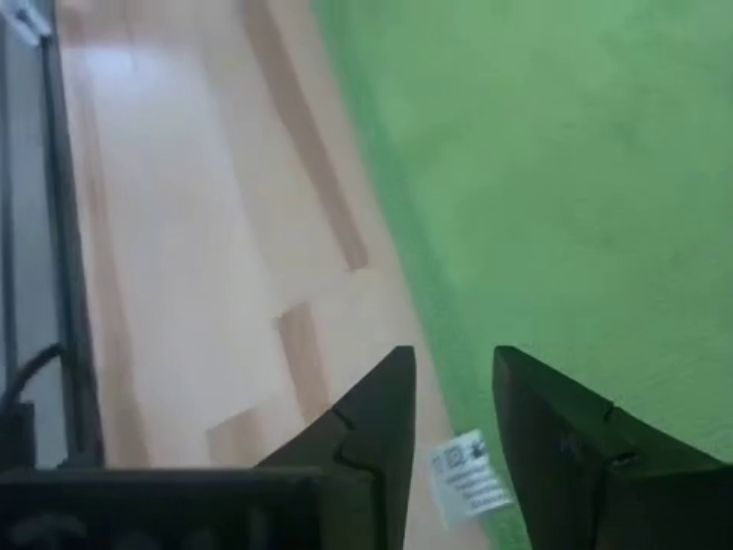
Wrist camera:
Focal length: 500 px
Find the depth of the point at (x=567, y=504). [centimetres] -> 6.7
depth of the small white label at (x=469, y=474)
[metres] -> 0.142
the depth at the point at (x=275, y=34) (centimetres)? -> 23.2
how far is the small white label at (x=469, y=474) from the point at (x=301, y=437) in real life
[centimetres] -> 9.3
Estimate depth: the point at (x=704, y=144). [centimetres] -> 13.1
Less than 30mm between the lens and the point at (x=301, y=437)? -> No.
